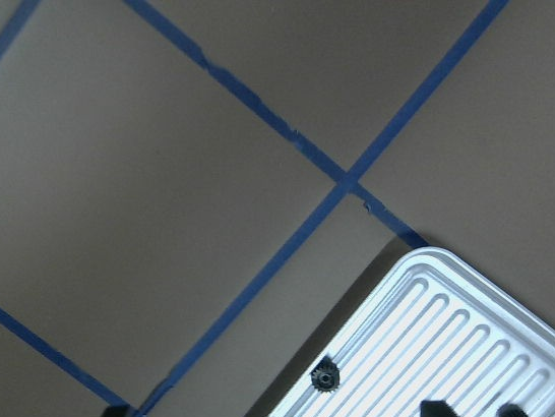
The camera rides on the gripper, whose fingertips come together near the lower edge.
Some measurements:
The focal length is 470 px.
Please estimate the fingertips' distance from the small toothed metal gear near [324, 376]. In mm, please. Estimated at 201 millimetres.
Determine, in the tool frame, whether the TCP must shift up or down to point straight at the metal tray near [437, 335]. In the gripper frame, the vertical direction toward the metal tray near [437, 335] is down.
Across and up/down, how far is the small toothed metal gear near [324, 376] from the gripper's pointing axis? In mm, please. It's 52 millimetres right and 61 millimetres down in the gripper's frame.
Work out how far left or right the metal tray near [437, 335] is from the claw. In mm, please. That's 135 millimetres right.
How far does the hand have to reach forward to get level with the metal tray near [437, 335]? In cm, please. Still 18.7 centimetres.
